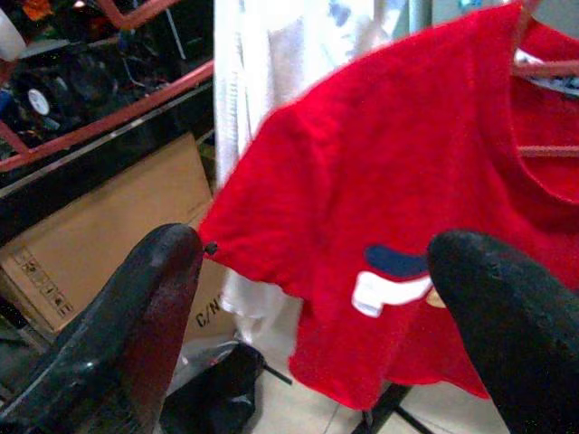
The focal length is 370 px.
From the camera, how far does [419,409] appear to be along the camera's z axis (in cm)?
80.8

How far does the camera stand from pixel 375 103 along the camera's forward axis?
0.768ft

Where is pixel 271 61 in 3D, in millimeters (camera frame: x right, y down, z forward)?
(-11, -121, 298)

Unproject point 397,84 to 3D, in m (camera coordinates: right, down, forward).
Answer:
(0.070, -0.079, 0.227)

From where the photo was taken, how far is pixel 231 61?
0.291 metres

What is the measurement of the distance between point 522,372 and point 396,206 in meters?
0.207

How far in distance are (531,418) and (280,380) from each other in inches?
38.22

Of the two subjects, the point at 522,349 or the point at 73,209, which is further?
the point at 73,209

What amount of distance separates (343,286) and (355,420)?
2.196 ft

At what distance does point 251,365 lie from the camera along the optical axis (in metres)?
0.881

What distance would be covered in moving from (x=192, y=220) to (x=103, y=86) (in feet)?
1.274

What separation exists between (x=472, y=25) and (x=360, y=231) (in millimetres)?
151

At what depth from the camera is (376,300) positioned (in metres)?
0.308

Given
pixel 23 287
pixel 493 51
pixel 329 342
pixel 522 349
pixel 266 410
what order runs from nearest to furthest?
pixel 522 349
pixel 493 51
pixel 329 342
pixel 23 287
pixel 266 410

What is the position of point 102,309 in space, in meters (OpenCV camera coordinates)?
(-0.032, 0.017, 0.063)

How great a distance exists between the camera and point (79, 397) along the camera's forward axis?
0.172 ft

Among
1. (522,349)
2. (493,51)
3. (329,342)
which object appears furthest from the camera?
(329,342)

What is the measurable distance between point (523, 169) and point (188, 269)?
0.757 ft

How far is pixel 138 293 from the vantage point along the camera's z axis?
68 millimetres

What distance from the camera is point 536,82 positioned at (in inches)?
8.94

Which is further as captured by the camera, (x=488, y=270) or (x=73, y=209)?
(x=73, y=209)

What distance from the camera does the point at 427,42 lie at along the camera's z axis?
0.699ft
